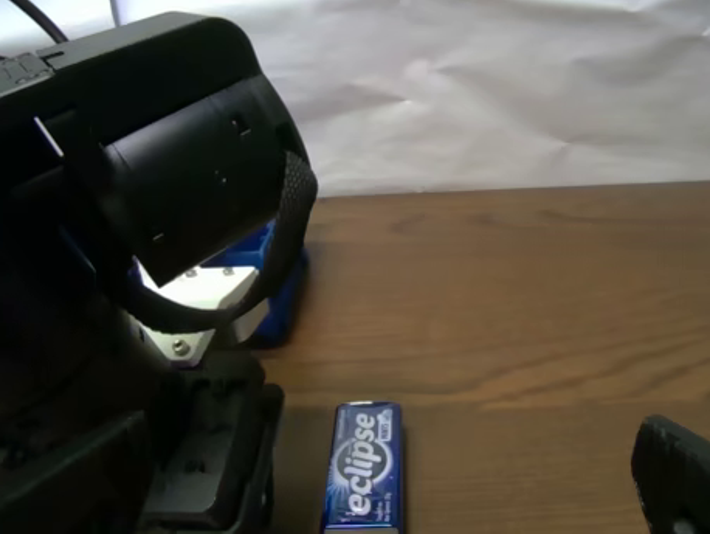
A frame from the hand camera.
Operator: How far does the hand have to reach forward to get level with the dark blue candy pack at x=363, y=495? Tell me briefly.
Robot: Around 3.4 inches forward.
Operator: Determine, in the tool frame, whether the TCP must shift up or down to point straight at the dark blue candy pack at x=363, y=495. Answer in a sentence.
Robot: Move the gripper down.
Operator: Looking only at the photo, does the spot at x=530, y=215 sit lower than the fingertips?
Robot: No.
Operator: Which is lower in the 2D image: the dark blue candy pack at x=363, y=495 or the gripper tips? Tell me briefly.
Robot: The dark blue candy pack at x=363, y=495 is lower in the 2D image.
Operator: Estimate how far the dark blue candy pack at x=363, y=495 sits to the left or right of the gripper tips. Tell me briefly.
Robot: Approximately 0.7 inches to the left.
